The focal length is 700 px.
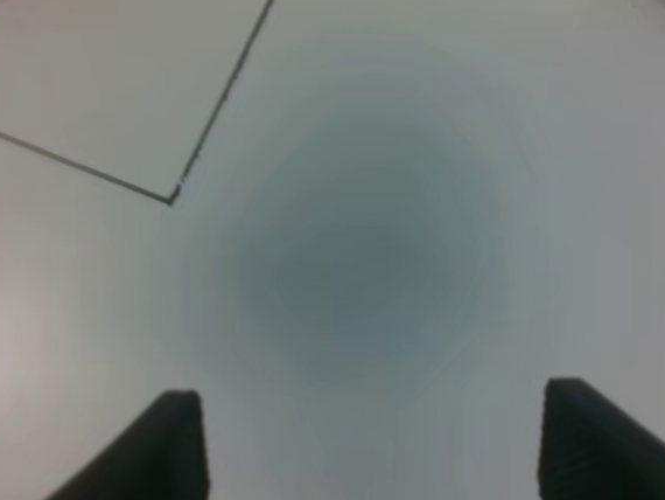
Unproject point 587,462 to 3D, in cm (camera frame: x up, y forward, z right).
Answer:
(-2.9, 9.8, 3.5)

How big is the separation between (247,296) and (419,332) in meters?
0.092

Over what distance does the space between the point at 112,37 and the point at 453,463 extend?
268 millimetres

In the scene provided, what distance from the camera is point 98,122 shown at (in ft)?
1.055

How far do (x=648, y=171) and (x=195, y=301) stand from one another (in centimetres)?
26.3

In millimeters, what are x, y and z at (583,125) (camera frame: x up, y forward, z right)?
(69, 390, 139)

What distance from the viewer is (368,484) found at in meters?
0.357

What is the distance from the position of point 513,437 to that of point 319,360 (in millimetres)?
117

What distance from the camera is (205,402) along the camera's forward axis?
335mm

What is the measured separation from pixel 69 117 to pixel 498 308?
0.233 metres

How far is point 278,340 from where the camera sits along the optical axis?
13.55 inches

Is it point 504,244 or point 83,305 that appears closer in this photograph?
point 83,305

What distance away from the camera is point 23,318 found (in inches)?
12.38

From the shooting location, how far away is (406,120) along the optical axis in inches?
14.26

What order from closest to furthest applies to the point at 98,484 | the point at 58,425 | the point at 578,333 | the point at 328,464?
the point at 98,484, the point at 58,425, the point at 328,464, the point at 578,333

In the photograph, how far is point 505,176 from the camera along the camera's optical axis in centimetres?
37.7

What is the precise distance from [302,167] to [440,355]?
121mm

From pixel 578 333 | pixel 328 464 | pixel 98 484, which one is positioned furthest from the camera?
pixel 578 333

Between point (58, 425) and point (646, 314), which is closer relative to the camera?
point (58, 425)

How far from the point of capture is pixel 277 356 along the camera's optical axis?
13.55 inches

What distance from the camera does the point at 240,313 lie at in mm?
339

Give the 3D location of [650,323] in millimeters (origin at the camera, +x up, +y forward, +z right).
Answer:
(-41, 401, 180)

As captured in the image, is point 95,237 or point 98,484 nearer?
point 98,484
